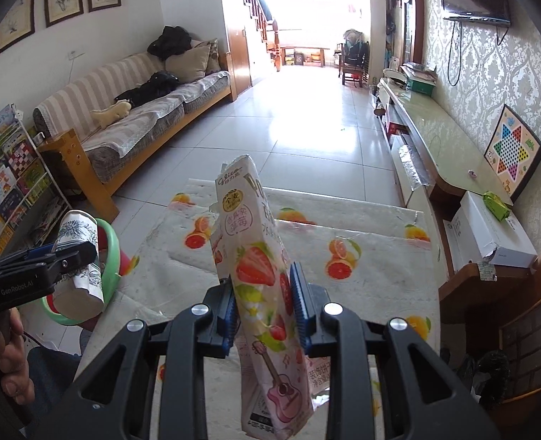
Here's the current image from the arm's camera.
Operator: closer to camera: the snack box seen at <257, 275> or the surface at <263, 147>?
a: the snack box seen at <257, 275> b: the surface at <263, 147>
Robot: a
Operator: how far apart the snack box seen at <257, 275> and the surface at <154, 124>
a: 1430 mm b: 5509 mm c: 2806 mm d: 10816 mm
Robot: a
Operator: how much farther is the surface at <272, 27> compared to the surface at <331, 136>
a: 349 mm b: 1212 mm c: 2257 mm d: 651 mm
Robot: b
Operator: Which sits in front relative to the camera, the surface at <412, 250> or the surface at <154, 124>?
a: the surface at <154, 124> b: the surface at <412, 250>
Robot: b
